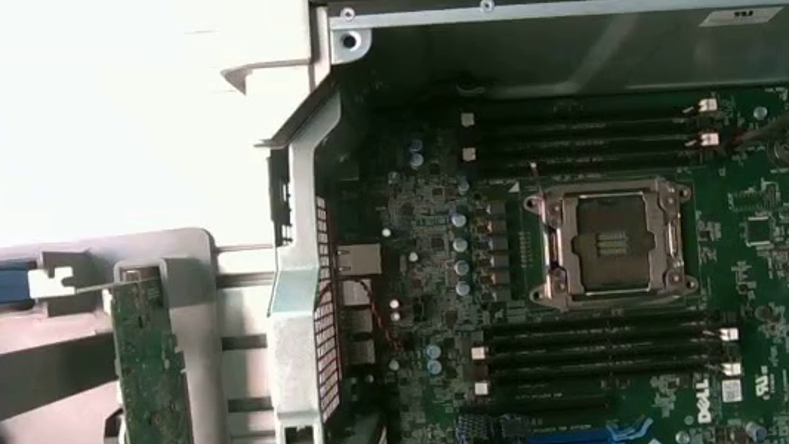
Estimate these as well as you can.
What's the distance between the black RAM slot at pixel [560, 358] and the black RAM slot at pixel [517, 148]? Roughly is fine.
roughly 0.13 m
